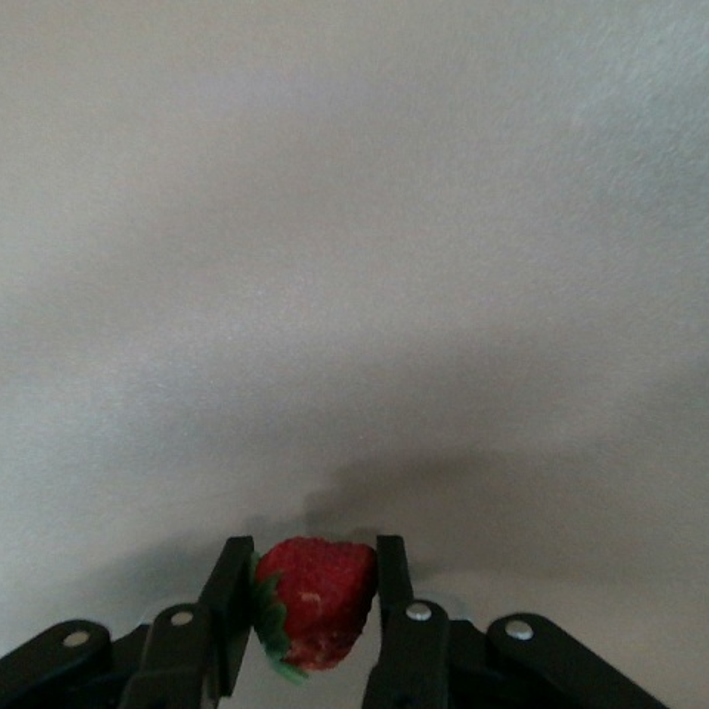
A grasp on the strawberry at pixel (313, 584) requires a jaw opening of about 0.03 metres.
